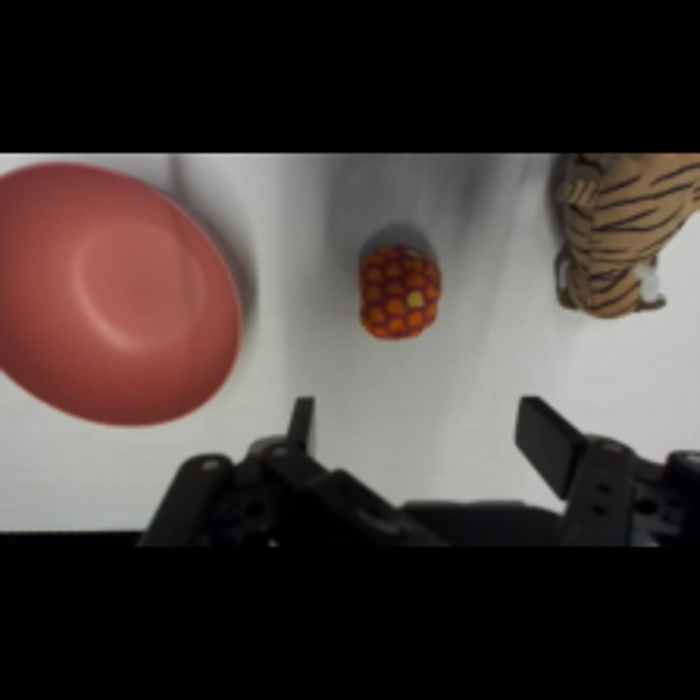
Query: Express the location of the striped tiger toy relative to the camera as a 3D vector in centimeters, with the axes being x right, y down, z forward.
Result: (16.1, -7.3, 22.4)
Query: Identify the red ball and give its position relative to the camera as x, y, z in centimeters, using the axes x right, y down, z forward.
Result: (3.3, -4.2, 25.1)
